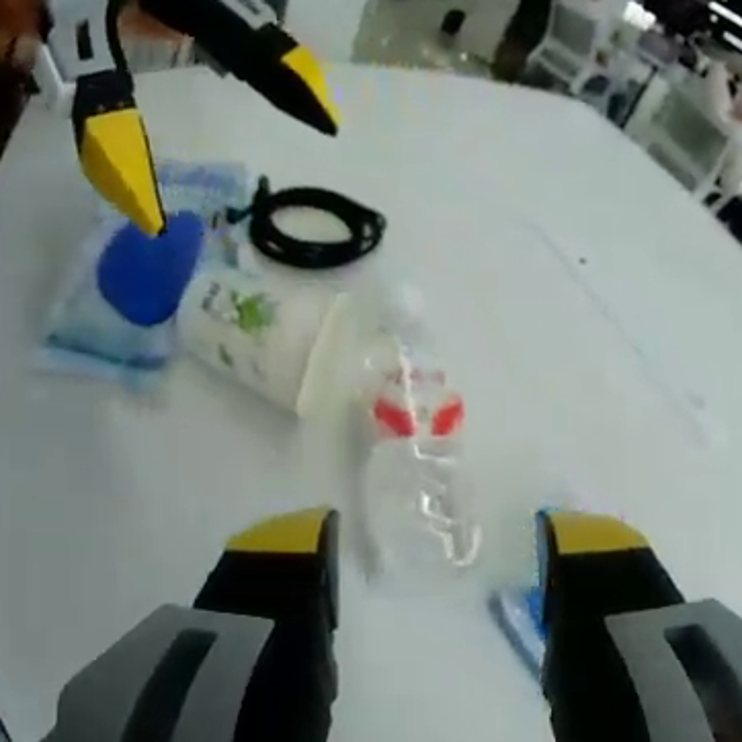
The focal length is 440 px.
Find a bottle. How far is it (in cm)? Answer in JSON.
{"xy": [421, 525], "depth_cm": 22.4}
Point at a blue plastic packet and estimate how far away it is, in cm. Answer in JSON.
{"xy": [111, 331], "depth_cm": 22.2}
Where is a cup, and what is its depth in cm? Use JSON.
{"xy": [271, 333], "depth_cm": 20.2}
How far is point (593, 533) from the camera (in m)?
0.091
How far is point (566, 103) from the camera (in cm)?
92.5
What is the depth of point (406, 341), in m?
0.307
